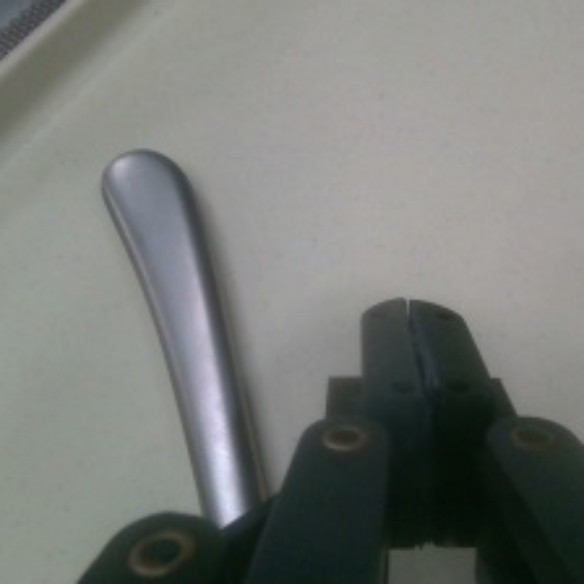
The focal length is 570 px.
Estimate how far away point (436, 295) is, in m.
0.122
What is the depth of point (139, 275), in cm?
12.3
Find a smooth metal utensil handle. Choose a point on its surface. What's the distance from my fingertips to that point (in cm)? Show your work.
Where the fingertips would meet: pixel (400, 350), depth ≈ 11.4 cm
Smooth metal utensil handle: pixel (147, 189), depth ≈ 12.9 cm
Forward = object depth - fingertip depth = 12.9 - 11.4 = 1.5 cm
Right of the fingertips ≈ -5.6 cm
Down from the fingertips ≈ -3.6 cm
Total distance = √(forward² + right² + down²) = √(1.5² + (-5.6)² + (-3.6)²) = 6.8 cm
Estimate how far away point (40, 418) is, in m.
0.114
